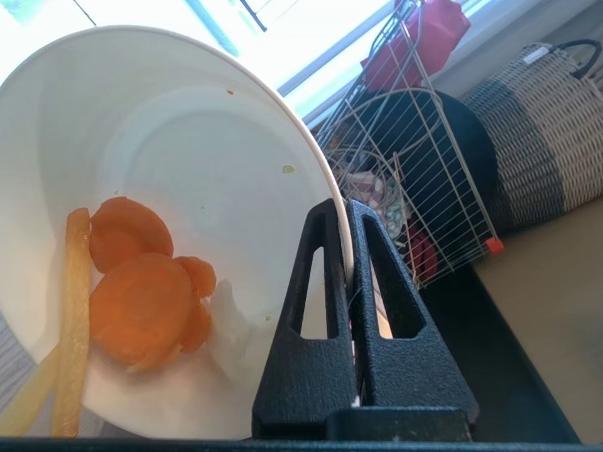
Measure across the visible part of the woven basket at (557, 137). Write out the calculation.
Physical size ≈ 36.9 cm
Opposite edges: (521, 50), (585, 203)
Size in the image = √((585 − 521)² + (203 − 50)²) = 166 px
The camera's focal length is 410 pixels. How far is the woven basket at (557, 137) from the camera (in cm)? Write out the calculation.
Distance = focal length × physical size / size in the image = 410 × 36.9 / 166 = 91.1 cm
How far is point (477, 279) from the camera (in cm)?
95.5
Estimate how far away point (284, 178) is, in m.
0.156
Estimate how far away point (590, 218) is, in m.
0.879
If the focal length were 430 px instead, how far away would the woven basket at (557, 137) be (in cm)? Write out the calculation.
Distance = focal length × physical size / size in the image = 430 × 36.9 / 166 = 95.6 cm
